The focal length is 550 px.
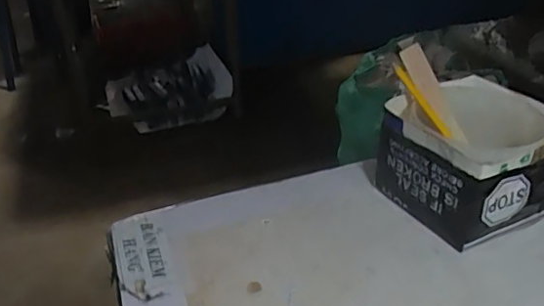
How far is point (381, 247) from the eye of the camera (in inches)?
20.85

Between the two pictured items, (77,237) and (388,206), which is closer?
(388,206)

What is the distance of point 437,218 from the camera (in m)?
0.531

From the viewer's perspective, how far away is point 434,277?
1.639 feet

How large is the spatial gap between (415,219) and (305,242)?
11.5 centimetres

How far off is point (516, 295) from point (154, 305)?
0.315 m

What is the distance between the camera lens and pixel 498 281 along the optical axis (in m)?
0.496

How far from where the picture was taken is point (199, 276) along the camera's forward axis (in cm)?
50.2

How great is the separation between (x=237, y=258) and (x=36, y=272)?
62.16 inches

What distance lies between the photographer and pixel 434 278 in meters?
0.499

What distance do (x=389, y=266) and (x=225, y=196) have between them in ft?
0.630

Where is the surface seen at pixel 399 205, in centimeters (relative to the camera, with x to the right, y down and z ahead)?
(13.1, 5.5, 57.1)

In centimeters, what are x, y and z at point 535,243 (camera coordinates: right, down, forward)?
(24.9, 8.6, 53.1)

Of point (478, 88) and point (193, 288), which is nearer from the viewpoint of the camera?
point (193, 288)

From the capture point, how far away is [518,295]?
0.482 meters

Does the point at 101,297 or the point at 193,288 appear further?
the point at 101,297

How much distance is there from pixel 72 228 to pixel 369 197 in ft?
4.849

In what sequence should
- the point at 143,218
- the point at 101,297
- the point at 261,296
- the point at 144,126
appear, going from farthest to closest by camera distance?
the point at 144,126 → the point at 101,297 → the point at 143,218 → the point at 261,296

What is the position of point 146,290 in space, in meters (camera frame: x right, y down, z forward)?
(-0.114, 0.125, 0.484)

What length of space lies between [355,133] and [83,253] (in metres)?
1.028

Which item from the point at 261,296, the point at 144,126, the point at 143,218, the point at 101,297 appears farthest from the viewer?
the point at 144,126

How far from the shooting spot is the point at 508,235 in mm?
542

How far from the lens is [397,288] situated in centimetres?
48.9
